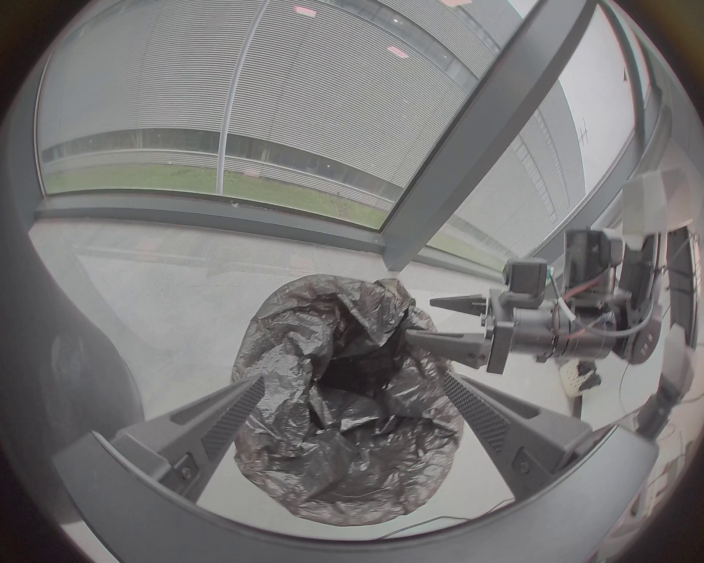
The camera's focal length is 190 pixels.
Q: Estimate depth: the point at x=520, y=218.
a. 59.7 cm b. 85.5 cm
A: b
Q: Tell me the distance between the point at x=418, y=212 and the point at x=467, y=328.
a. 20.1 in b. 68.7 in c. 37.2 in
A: a
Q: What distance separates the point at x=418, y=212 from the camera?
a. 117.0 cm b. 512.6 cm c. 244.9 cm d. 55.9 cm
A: d
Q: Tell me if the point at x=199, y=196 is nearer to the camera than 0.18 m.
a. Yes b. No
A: b
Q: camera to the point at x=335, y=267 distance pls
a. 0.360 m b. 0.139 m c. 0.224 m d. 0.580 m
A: d
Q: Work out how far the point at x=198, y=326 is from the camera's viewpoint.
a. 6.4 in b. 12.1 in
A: b
